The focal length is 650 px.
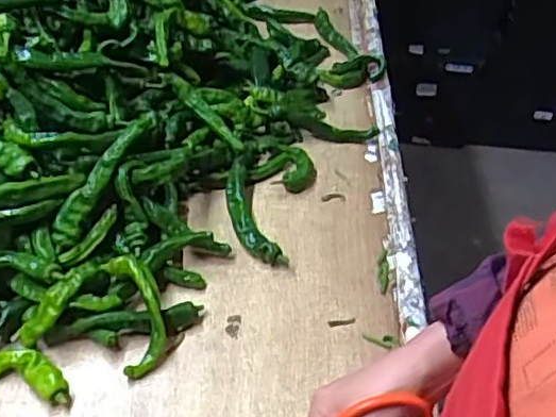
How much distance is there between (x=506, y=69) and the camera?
6.491 feet

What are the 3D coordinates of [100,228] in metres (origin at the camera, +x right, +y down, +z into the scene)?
(-0.183, 0.020, 0.684)

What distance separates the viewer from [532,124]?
2141 mm

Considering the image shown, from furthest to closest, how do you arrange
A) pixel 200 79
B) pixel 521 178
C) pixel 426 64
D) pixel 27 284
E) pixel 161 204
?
pixel 521 178 > pixel 426 64 > pixel 200 79 > pixel 161 204 > pixel 27 284

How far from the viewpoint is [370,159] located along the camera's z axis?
0.866 meters

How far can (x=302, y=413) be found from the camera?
60.0 cm

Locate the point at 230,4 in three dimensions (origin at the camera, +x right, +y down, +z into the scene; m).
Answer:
(-0.076, -0.325, 1.046)

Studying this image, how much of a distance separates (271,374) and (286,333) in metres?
0.050

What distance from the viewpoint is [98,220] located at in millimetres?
684

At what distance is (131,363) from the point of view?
2.090ft

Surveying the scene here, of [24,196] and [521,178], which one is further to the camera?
[521,178]

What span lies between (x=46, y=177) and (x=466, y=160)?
5.804 ft

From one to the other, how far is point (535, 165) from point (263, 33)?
1.422 meters

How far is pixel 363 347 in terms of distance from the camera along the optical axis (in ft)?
2.146

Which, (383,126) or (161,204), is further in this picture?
(383,126)

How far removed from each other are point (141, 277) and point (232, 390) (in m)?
0.138

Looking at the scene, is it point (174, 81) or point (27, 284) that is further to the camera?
point (174, 81)

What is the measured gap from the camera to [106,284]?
66.8 centimetres

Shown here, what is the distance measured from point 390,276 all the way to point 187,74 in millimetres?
358

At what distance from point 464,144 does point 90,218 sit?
5.688 ft

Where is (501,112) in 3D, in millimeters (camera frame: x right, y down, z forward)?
(733, -316, 2106)

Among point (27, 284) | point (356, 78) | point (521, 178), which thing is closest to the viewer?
point (27, 284)

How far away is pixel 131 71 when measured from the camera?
2.508 feet
